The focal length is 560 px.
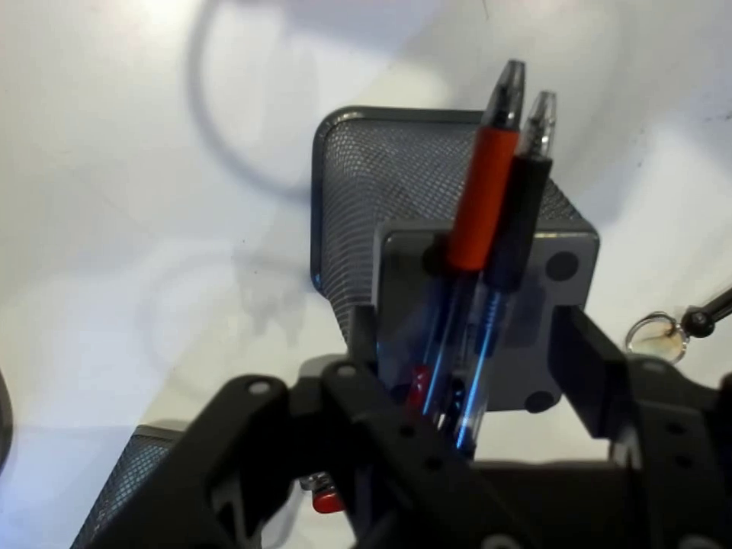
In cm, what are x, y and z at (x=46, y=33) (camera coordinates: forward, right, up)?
(21.8, -12.5, 9.4)

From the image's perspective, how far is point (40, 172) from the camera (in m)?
0.241

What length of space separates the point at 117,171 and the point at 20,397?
0.455 ft

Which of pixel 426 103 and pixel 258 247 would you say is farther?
pixel 258 247

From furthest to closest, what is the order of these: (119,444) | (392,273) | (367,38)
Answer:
(119,444), (367,38), (392,273)

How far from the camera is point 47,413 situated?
0.298 m

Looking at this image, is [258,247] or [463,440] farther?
[258,247]

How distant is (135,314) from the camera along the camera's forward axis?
0.912 ft

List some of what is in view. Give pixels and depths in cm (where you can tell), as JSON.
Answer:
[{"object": "white tabletop", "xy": [62, 168], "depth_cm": 24.2}, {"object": "dark grey wire-mesh bin", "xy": [405, 293]}]

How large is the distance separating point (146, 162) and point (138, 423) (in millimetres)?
149

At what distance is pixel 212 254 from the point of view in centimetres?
26.9

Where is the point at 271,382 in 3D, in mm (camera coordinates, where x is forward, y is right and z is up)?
(118, -20, -23)

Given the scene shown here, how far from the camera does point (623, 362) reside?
0.128 metres

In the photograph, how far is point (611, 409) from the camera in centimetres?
13.1

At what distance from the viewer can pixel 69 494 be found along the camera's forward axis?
32.5cm

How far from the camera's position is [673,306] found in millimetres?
321

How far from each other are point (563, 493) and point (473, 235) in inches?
2.96

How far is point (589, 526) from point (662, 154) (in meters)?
0.245
